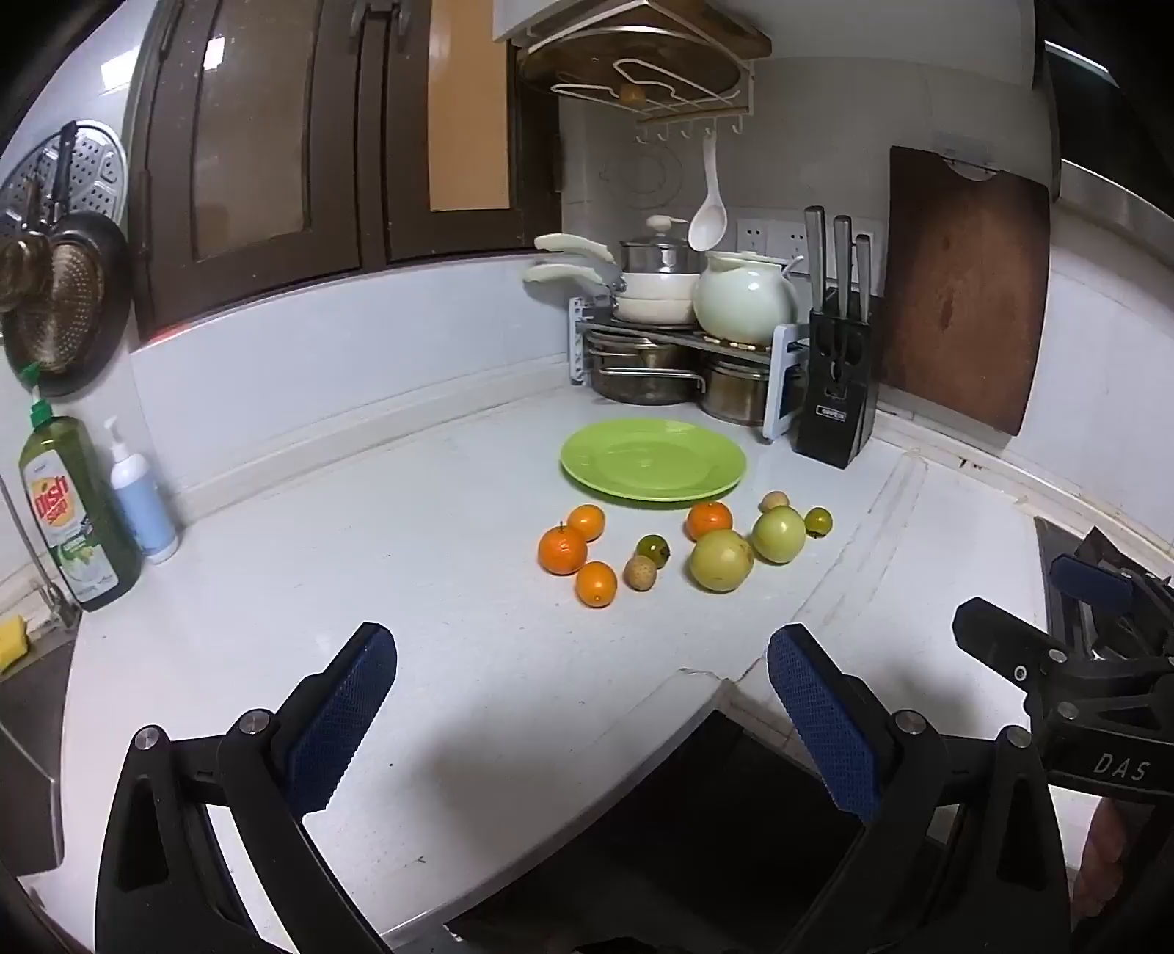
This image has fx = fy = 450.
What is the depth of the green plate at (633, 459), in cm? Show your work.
Real span ≈ 21.8 cm
Edge pixels: (561, 450), (745, 469)
Span in the image = √((745 − 561)² + (469 − 450)²) = 185 px
Distance from the camera = focal length × real span ÷ span in the image = 450 × 21.8 ÷ 185 = 53.0 cm
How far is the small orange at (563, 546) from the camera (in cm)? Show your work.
Real span ≈ 4.1 cm
Edge pixels: (555, 574), (570, 526)
Span in the image = √((570 − 555)² + (574 − 526)²) = 50 px
Distance from the camera = focal length × real span ÷ span in the image = 450 × 4.1 ÷ 50 = 36.9 cm
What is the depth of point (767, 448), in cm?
58.9
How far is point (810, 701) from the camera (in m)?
0.078
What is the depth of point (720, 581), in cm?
33.3
